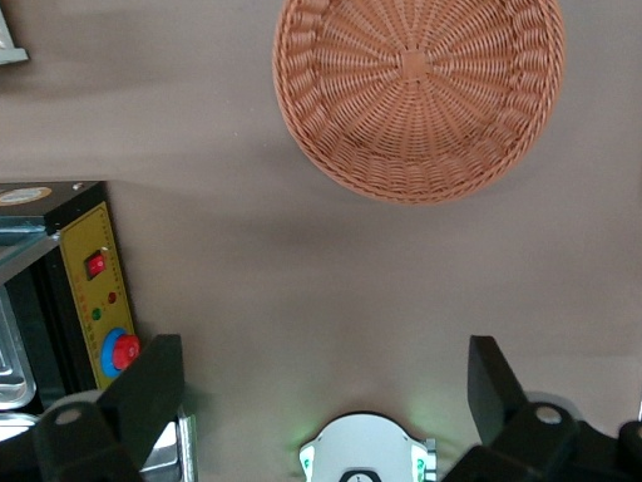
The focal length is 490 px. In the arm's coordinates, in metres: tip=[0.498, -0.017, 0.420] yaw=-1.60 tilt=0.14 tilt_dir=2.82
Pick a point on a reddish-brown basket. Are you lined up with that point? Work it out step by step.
Reddish-brown basket: at (419, 45)
Where the gripper would land: (367, 127)
Gap right in the image ≈ 0.056 m
Gap up in the image ≈ 0.090 m
Image right, in the arm's axes = (cos(yaw), sin(yaw)) = (cos(-1.60), sin(-1.60)) = (-0.029, -1.000)
Image up, in the arm's axes = (-sin(yaw), cos(yaw)) = (1.000, -0.029)
Move = gap right * image right + gap up * image up = 0.056 * (-0.029, -1.000) + 0.090 * (1.000, -0.029) = (0.088, -0.059) m
Goal = tip + move = (0.498, -0.017) + (0.088, -0.059) = (0.586, -0.076) m
Length of the move = sqrt(0.088^2 + (-0.059)^2) = 0.106 m
Lined up (within 0.02 m)? 0.106 >= 0.02, so no
